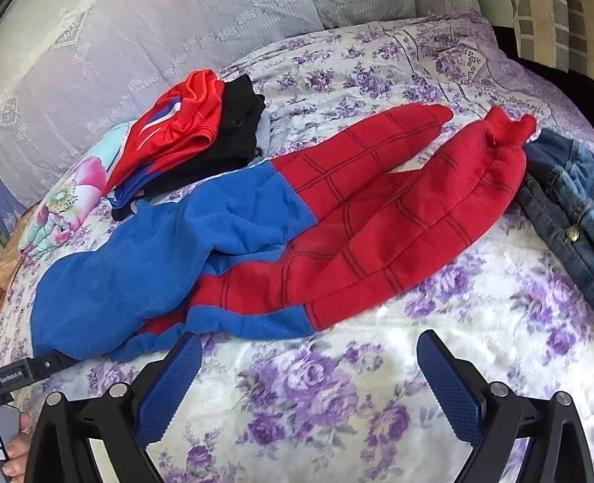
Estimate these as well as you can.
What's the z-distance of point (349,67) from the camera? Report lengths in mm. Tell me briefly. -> Maybe 439 mm.
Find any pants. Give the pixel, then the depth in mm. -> (265,239), 198 mm
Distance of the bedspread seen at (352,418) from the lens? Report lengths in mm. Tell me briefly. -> 101 mm, roughly.
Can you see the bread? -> no
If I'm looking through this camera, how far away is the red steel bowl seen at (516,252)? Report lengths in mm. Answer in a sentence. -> No red steel bowl in view, so I can't say.
